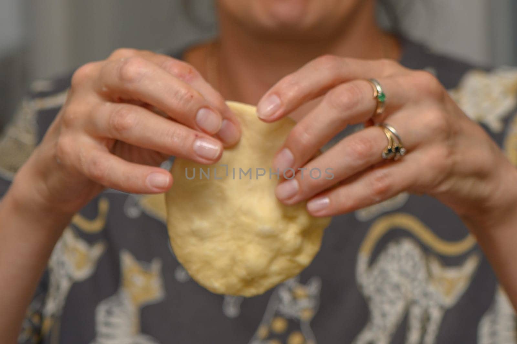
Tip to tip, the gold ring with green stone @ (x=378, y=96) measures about 2 cm.
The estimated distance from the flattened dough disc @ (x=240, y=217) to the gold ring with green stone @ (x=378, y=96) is 11 cm.
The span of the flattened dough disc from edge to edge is 10 cm.
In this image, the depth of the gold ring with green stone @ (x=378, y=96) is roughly 42 cm.
